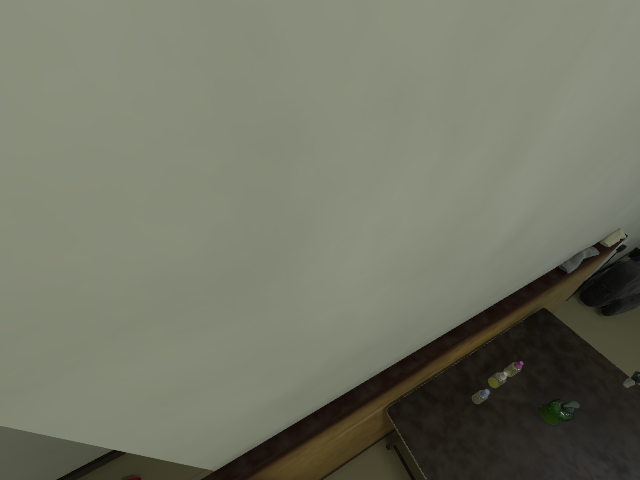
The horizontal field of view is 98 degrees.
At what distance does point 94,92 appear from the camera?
147 millimetres

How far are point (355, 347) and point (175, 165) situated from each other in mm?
552

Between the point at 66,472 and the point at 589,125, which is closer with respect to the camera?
the point at 589,125

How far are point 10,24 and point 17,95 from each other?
3.0 centimetres

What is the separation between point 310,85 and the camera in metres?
0.197

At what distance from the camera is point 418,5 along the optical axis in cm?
19.6

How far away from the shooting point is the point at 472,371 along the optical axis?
111.5 cm

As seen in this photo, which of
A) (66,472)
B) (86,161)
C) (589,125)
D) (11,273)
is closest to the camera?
(86,161)

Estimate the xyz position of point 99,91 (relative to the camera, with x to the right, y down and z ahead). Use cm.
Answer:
(-11.8, -7.9, 14.8)

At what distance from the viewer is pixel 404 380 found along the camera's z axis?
0.952 meters

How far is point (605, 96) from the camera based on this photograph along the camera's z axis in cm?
40.5

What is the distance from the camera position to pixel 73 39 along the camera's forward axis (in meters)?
0.131

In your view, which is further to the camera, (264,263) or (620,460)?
(620,460)

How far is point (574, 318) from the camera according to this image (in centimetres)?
202.2

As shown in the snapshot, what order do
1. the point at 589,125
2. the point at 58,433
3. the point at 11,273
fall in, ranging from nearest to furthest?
the point at 11,273
the point at 58,433
the point at 589,125

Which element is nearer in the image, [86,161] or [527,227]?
[86,161]

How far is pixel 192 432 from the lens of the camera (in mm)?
507

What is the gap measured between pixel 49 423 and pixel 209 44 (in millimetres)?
419

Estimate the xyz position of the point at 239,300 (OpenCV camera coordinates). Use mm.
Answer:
(-93, 70, 319)

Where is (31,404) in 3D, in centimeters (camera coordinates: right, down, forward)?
(-28.5, 16.3, 27.3)

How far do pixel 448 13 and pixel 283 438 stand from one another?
96.2 cm

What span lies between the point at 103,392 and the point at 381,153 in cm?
40.2

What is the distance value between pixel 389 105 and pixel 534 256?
871 millimetres
